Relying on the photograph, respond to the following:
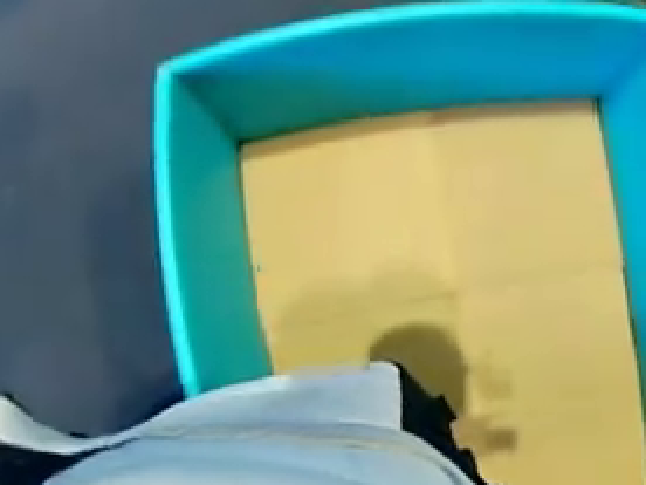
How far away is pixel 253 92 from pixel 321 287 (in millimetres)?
149

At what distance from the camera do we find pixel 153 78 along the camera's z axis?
417 mm

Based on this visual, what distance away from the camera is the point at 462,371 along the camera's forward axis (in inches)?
13.50

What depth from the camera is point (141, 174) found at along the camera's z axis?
40.5 cm

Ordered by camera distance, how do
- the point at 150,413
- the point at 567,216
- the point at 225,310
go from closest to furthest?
the point at 225,310 → the point at 567,216 → the point at 150,413

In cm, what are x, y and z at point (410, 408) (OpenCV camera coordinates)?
(2.2, 4.4, 12.3)

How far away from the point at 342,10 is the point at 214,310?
10.61 inches

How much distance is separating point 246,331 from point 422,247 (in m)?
0.14

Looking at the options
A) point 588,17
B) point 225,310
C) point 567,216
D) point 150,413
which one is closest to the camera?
point 588,17

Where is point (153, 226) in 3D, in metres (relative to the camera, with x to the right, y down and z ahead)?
(-0.144, -0.020, 0.397)

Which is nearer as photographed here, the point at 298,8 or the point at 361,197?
the point at 361,197

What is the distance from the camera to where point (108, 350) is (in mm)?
393

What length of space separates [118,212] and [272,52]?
0.22 m

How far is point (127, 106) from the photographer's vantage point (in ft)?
1.37

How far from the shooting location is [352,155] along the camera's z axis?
1.225 feet

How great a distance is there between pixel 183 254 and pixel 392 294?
0.17 metres

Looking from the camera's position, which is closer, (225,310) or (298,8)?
(225,310)

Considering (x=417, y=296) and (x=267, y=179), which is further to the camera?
(x=267, y=179)

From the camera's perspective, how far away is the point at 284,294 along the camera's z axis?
36.9 centimetres

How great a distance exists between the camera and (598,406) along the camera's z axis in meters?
0.32

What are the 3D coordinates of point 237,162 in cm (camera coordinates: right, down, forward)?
(-6.9, -6.3, 38.1)

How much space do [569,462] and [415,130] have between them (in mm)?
289

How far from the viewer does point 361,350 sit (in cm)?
35.6
